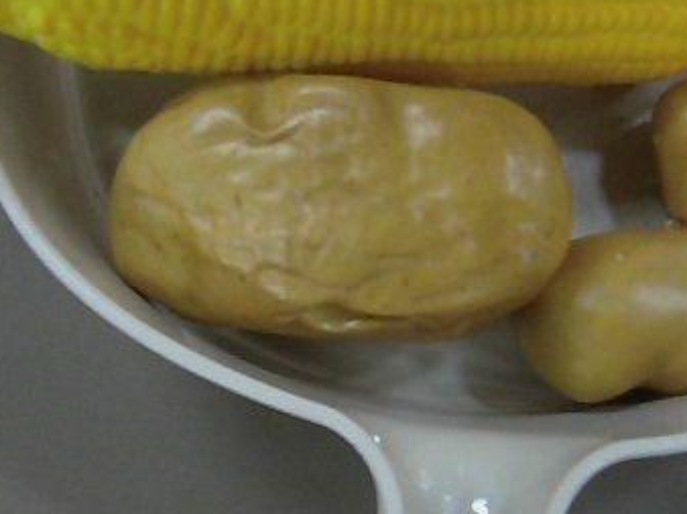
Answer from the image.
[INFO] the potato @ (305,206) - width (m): 0.050
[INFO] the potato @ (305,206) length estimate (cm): 9.1
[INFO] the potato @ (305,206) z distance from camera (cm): 17.7
